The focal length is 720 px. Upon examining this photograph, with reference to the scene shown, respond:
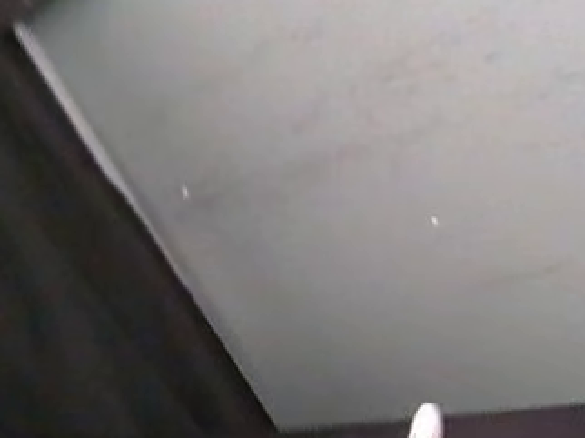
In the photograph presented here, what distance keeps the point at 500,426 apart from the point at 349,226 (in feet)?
1.425

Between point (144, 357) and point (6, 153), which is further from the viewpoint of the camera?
point (144, 357)

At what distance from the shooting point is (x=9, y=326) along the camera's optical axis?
96.7 cm

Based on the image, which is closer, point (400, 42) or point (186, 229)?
point (400, 42)

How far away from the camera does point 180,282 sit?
102.5cm

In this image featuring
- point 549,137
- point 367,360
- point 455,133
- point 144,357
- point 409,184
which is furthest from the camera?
point 144,357

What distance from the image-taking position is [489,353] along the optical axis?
839 mm

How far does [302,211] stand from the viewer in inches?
34.79

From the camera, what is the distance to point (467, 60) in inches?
27.26

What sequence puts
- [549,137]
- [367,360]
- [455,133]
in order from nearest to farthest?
1. [549,137]
2. [455,133]
3. [367,360]

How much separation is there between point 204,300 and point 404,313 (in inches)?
12.60

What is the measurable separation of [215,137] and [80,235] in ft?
0.827

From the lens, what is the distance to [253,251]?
95.8cm

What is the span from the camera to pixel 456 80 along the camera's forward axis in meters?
0.708

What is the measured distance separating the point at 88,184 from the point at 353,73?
42.4 cm

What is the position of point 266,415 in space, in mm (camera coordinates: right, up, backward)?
(-40, -304, -1091)

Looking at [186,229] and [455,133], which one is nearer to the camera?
[455,133]

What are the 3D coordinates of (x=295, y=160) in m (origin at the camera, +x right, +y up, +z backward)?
(0.004, 0.068, -0.853)

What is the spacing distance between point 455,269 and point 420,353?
14.1 cm

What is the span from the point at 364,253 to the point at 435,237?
0.099 metres

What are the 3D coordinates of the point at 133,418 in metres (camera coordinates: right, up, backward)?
(-0.232, -0.293, -1.034)

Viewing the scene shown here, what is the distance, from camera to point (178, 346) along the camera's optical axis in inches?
40.43

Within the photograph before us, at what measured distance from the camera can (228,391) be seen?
3.432 feet
